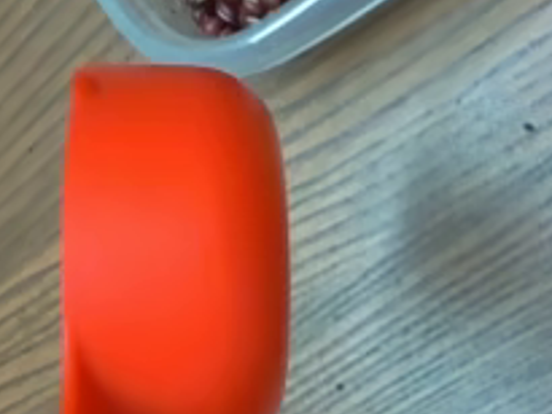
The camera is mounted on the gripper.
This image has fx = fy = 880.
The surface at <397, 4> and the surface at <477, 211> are 0.07 m apart.
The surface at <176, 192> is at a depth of 0.09 m.
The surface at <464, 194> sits 0.29 m from the camera.
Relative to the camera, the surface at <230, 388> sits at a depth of 0.09 m.
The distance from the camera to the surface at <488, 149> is 0.29 m.
